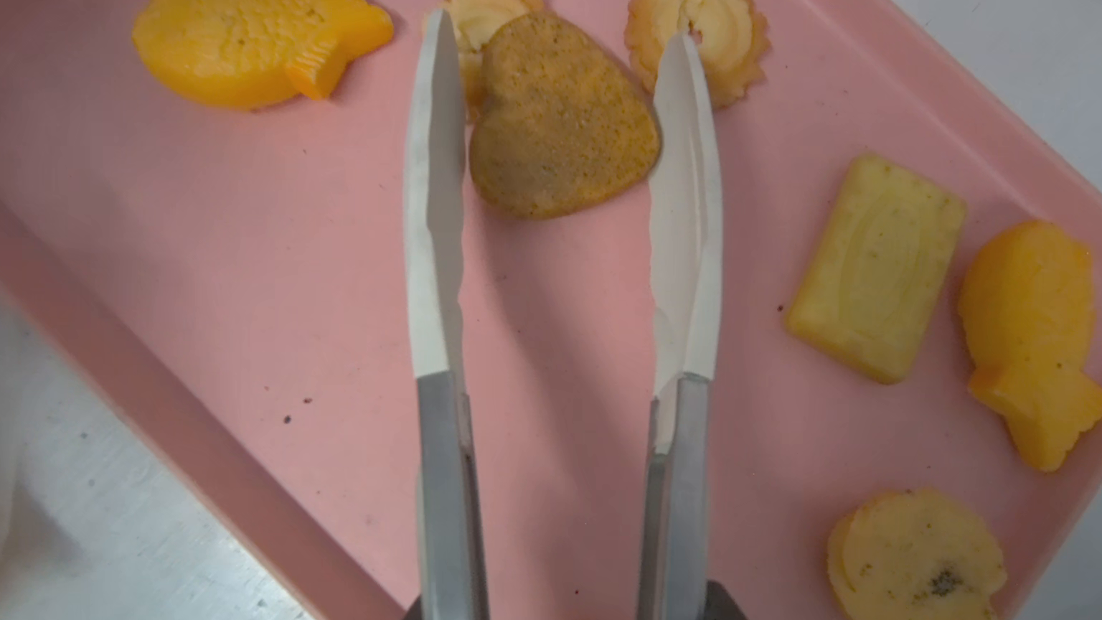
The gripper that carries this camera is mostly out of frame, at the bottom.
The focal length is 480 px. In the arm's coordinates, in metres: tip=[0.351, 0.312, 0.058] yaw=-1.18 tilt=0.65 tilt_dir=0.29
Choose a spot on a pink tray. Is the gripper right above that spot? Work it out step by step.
Pink tray: pixel (186, 235)
Spot straight below the gripper: (539, 566)
Gap right in the picture ~ -0.102 m
Gap up in the picture ~ 0.084 m
Picture right, in the arm's axes = (cos(yaw), sin(yaw)) = (cos(-1.18), sin(-1.18)) = (0.381, -0.925)
Picture up, in the arm's axes = (-sin(yaw), cos(yaw)) = (0.925, 0.381)
Move = gap right * picture right + gap up * picture up = -0.102 * (0.381, -0.925) + 0.084 * (0.925, 0.381) = (0.039, 0.126) m
Goal = tip + move = (0.351, 0.312) + (0.039, 0.126) = (0.390, 0.438) m
Distance to move = sqrt(0.039**2 + 0.126**2) = 0.132 m
Lined up (within 0.02 m)? 0.132 >= 0.02, so no
